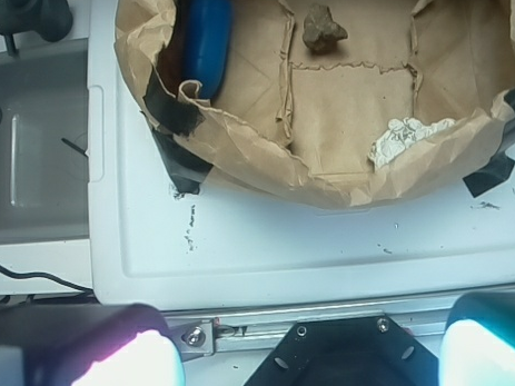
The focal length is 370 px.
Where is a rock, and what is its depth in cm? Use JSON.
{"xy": [323, 28], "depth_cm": 29.0}
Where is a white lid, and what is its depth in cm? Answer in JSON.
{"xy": [337, 248], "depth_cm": 29.7}
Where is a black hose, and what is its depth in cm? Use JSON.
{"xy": [20, 3], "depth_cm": 29.8}
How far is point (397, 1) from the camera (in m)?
0.302
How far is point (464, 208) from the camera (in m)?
0.296
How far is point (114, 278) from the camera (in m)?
0.305
